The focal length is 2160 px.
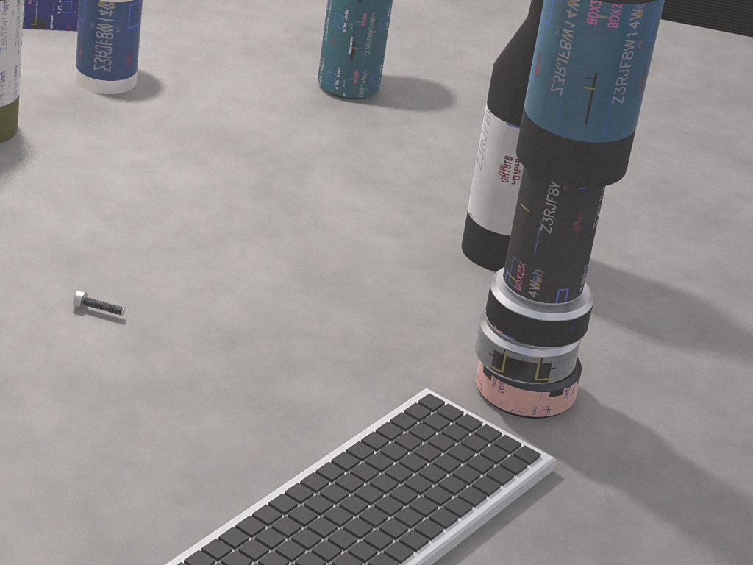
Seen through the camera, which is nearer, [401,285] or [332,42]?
[401,285]

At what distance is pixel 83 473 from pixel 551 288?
1.298 ft

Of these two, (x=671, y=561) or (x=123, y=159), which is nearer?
(x=671, y=561)

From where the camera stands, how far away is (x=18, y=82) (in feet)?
6.68

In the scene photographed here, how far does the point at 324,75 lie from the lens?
86.87 inches

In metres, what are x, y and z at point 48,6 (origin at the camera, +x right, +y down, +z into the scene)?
(-0.340, -0.286, 2.242)

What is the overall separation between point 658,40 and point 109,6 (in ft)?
2.18

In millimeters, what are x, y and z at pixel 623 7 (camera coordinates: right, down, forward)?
(179, -200, 1570)

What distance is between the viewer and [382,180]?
81.93 inches

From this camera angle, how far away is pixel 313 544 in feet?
5.19

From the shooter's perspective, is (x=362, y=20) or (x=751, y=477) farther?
(x=362, y=20)

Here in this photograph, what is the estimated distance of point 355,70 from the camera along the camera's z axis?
218.9 centimetres

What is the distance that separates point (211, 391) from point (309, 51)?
63.7cm

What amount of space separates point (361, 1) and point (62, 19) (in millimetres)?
329

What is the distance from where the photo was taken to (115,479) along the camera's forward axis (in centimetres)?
164.3

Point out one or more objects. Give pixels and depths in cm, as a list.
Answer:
- can (551, 240): 169.5 cm

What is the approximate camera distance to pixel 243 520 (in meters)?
1.59

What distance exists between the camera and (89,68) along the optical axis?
2.14 m
